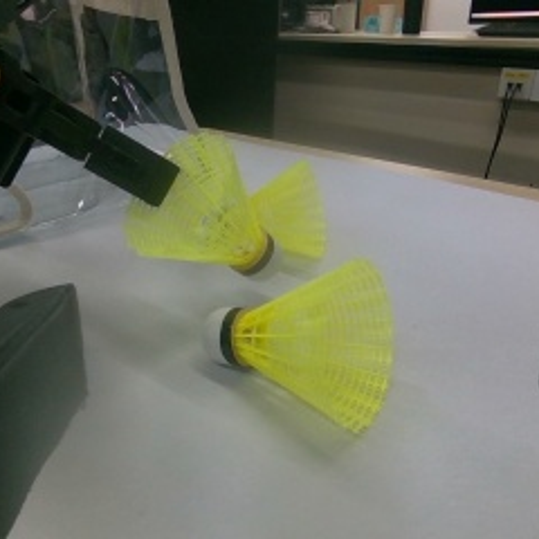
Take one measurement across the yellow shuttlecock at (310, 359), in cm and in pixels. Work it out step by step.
Actual size ≈ 5.3 cm
Opposite edges: (287, 294), (332, 419)
Size in pixels = sqrt((332 - 287)^2 + (419 - 294)^2) = 133 px
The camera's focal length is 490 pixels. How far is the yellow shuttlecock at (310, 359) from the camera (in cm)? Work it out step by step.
Depth = focal length * actual size / size in pixels = 490 * 5.3 / 133 = 19.5 cm
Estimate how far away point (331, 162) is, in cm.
50.7
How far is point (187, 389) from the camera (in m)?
0.212
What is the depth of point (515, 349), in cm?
23.1
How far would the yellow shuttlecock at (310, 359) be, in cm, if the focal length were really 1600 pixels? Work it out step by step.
Depth = focal length * actual size / size in pixels = 1600 * 5.3 / 133 = 63.8 cm
